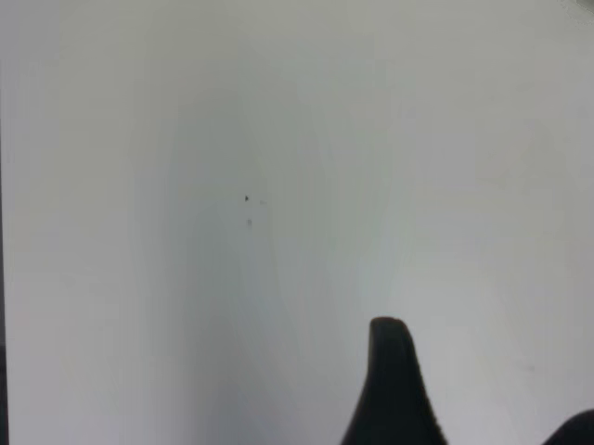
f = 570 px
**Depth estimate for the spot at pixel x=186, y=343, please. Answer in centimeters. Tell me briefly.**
I'd estimate 47cm.

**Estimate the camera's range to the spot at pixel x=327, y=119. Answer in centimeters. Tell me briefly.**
51cm from the camera.

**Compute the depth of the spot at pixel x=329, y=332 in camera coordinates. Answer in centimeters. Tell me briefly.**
46cm.

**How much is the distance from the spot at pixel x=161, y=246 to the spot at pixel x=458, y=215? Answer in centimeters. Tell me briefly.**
25cm

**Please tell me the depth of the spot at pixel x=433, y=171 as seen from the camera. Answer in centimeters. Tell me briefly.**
Maybe 49cm.

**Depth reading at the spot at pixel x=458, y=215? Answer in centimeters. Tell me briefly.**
The spot at pixel x=458, y=215 sits about 48cm away.

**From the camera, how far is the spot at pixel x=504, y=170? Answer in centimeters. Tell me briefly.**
48cm.

